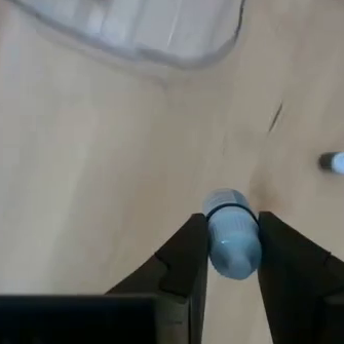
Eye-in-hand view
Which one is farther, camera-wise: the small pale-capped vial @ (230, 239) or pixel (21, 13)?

pixel (21, 13)

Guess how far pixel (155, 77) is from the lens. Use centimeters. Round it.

30

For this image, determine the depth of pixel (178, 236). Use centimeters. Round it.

9

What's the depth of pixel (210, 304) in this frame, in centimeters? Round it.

31

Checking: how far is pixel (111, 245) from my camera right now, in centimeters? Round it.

30

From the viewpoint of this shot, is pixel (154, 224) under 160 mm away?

no

